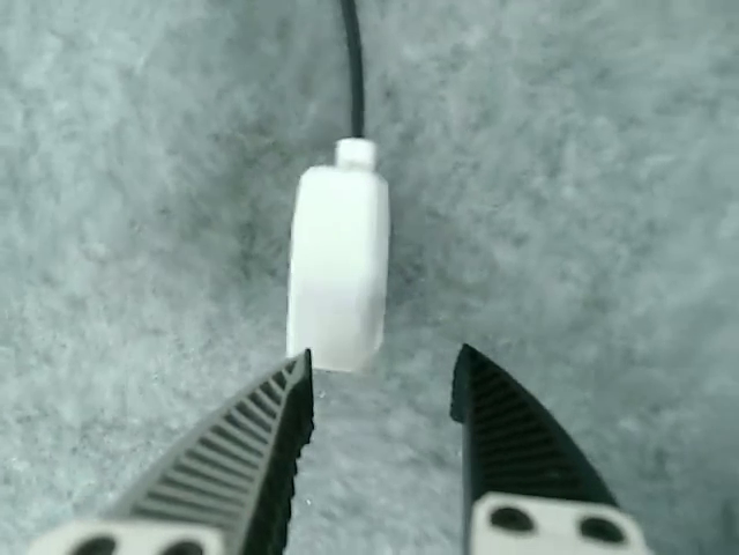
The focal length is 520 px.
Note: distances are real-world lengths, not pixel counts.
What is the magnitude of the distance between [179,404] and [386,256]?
93mm

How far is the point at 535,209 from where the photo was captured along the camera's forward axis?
0.459 ft

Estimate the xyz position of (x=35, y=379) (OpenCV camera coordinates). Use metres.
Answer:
(-0.124, 0.038, 0.195)

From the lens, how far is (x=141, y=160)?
164 mm

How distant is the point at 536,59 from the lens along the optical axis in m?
0.132

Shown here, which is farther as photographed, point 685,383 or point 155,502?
point 685,383

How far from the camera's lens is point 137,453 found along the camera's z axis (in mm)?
190

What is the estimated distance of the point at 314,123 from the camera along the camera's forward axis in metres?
0.148

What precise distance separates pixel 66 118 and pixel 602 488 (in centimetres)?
17.9

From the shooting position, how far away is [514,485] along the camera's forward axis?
83 mm

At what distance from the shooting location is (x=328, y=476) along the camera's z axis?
17.3 cm

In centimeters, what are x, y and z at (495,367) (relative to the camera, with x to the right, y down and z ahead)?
(2.9, 2.0, 11.8)

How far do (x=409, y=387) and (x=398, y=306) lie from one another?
0.026 meters

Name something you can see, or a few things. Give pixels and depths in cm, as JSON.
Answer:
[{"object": "white corded connector", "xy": [338, 271], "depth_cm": 14.3}]

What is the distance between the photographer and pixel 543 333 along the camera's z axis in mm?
146

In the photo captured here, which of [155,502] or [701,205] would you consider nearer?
[155,502]

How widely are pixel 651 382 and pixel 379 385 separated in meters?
0.076

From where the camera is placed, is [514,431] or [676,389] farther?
[676,389]
